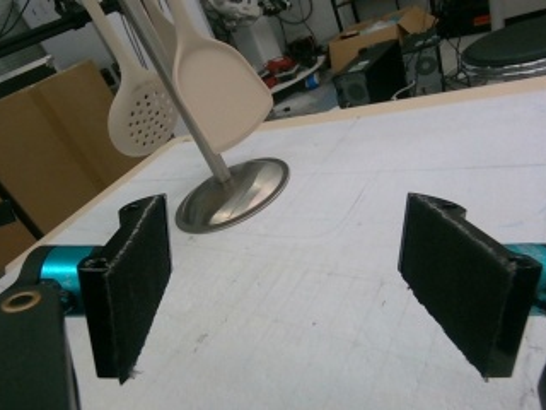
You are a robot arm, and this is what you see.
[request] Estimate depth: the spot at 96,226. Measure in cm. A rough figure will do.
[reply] 53
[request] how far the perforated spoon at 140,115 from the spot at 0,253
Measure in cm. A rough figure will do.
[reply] 176
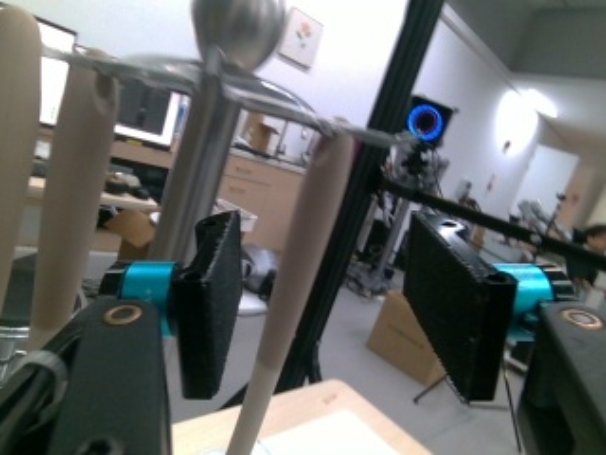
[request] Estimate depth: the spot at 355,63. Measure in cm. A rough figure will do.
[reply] 378
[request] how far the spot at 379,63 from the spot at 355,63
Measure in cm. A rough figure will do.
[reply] 31
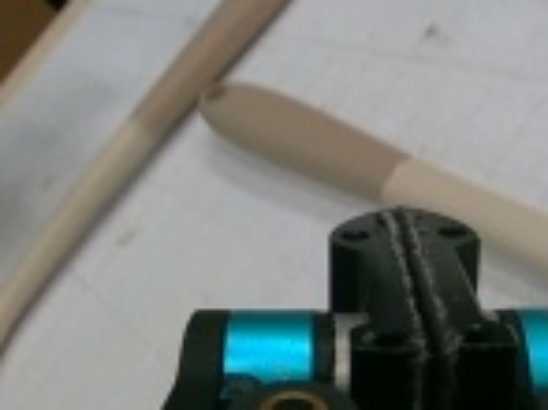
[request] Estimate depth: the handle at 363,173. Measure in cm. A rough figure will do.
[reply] 22
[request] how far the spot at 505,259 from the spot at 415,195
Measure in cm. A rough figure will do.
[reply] 3
